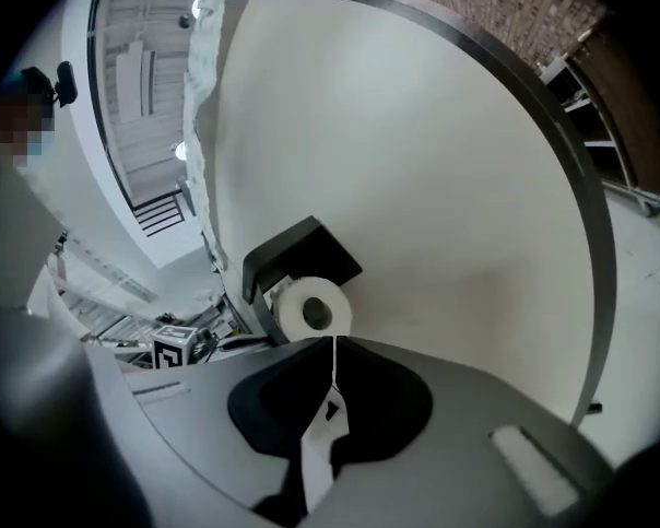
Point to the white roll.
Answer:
[313,308]

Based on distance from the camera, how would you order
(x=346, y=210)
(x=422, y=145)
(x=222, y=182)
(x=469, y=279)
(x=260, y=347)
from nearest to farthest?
(x=422, y=145), (x=469, y=279), (x=346, y=210), (x=260, y=347), (x=222, y=182)

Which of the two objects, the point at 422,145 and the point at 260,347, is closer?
the point at 422,145

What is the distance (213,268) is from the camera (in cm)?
147.7

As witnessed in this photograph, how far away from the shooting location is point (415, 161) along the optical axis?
0.106 meters

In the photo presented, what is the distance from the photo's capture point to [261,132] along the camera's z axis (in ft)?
0.624

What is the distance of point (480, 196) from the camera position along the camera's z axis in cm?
8.9

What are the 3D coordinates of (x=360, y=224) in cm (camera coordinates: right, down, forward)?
(3.2, -4.2, 17.2)

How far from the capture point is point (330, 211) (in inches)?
7.40

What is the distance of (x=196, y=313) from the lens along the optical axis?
2621 millimetres

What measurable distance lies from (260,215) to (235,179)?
0.113 metres

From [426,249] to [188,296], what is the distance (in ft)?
12.705

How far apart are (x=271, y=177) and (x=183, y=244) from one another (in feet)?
9.802

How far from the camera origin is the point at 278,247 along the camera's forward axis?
17.3 cm

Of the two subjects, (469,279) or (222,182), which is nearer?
(469,279)

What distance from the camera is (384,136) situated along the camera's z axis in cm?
10.9

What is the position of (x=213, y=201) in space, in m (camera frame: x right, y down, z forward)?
(-0.402, -0.210, 0.479)

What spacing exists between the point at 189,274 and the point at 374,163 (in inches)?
140.87
